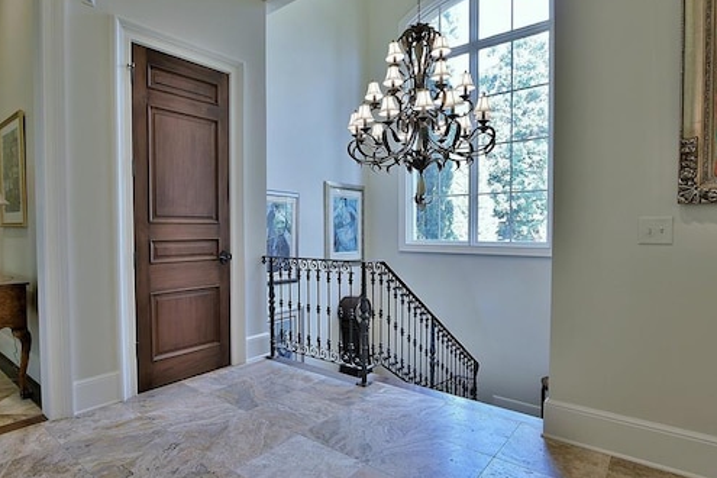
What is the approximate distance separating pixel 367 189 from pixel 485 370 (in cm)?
323

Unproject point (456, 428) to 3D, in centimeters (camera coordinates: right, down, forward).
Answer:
(55, 107, 247)

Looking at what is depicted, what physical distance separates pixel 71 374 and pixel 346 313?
12.7 feet

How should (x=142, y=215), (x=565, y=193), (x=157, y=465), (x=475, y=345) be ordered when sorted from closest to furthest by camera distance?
(x=157, y=465) < (x=565, y=193) < (x=142, y=215) < (x=475, y=345)

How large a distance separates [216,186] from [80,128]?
104 cm

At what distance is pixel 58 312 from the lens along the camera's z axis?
242 centimetres

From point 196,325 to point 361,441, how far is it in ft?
5.31

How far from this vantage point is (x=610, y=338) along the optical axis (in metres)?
2.28

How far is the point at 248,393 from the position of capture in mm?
2911

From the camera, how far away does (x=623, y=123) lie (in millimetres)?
2226

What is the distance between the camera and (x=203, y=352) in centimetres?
326

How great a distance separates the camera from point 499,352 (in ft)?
19.3

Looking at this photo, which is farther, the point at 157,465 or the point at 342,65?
the point at 342,65

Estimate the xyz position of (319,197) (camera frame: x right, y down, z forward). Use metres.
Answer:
(-0.57, -0.58, 5.96)

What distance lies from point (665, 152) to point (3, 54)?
4.63 metres

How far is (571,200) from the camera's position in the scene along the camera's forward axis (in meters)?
2.36

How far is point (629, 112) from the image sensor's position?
2210mm

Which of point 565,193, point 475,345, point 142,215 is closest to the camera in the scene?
point 565,193

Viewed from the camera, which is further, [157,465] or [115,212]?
[115,212]

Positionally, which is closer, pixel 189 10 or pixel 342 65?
pixel 189 10

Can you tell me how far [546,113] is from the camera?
5688 millimetres

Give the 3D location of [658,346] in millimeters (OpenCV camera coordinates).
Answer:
(1428, 520, 2172)

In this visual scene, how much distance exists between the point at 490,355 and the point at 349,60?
4.75 metres
